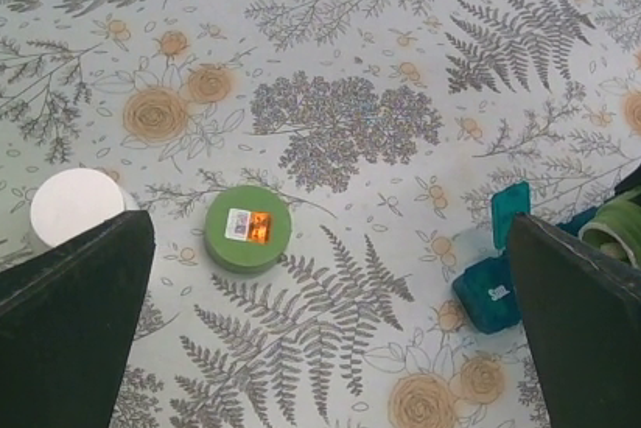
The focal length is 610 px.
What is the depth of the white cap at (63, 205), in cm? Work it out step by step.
Actual size ≈ 3.8 cm
Edge pixels: (30, 221), (115, 183)
Size in pixels = sqrt((115 - 30)^2 + (221 - 183)^2) = 93 px
Depth = focal length * actual size / size in pixels = 610 * 3.8 / 93 = 24.9 cm
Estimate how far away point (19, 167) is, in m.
0.351
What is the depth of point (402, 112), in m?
0.422
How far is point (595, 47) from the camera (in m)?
0.489
